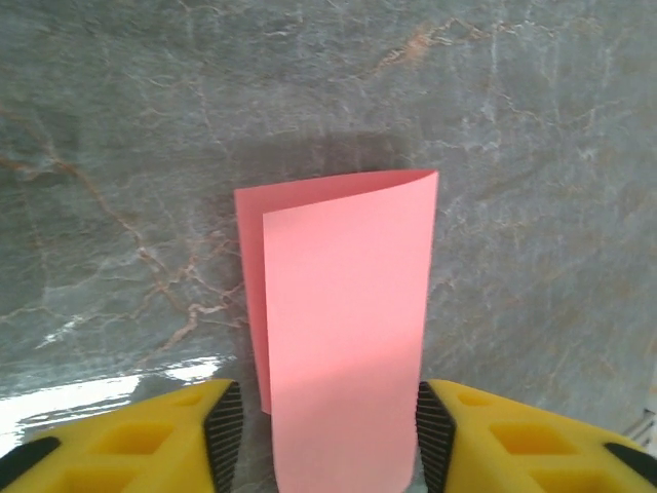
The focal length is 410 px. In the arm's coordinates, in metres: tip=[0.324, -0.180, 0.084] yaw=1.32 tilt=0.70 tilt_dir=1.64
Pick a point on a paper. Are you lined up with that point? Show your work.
Paper: at (336, 247)
Spot straight below the gripper: (208, 305)
Gap right in the image ≈ 0.038 m
Gap up in the image ≈ 0.021 m
Image right, in the arm's axes = (cos(yaw), sin(yaw)) = (cos(1.32), sin(1.32)) = (0.248, 0.969)
Image up, in the arm's axes = (-sin(yaw), cos(yaw)) = (-0.969, 0.248)
Move = gap right × image right + gap up × image up = 0.038 × (0.248, 0.969) + 0.021 × (-0.969, 0.248) = (-0.011, 0.042) m
New position = tip + move = (0.324, -0.180) + (-0.011, 0.042) = (0.313, -0.138) m
Length of the move = √((-0.011)² + 0.042²) = 0.043 m
Lined up (within 0.02 m)? 0.043 ≥ 0.02, so no
